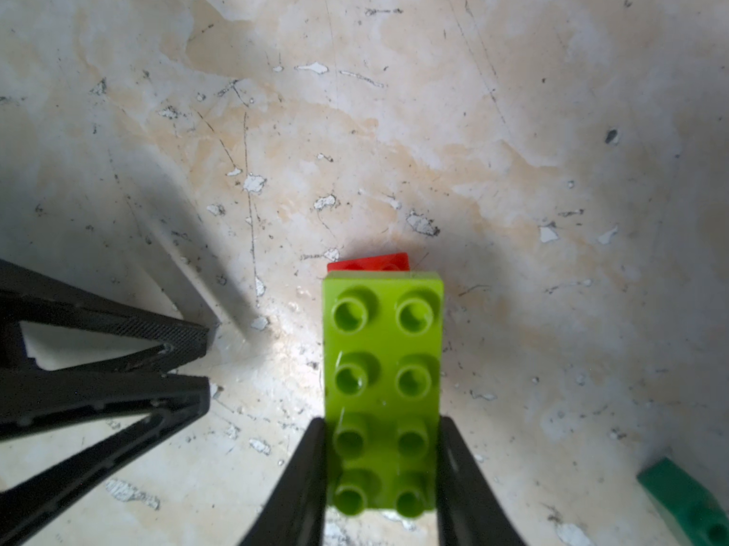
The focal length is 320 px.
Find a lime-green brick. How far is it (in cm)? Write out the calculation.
Location: (381, 308)
Edges: (325, 393), (439, 394)
Span in the image = sqrt((439 - 325)^2 + (394 - 393)^2) = 114 px
True span: about 2.9 cm
Depth = focal length * true span / span in the image = 320 * 2.9 / 114 = 8.1 cm
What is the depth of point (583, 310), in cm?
13.4
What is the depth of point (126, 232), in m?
0.15
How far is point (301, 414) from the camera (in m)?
0.14
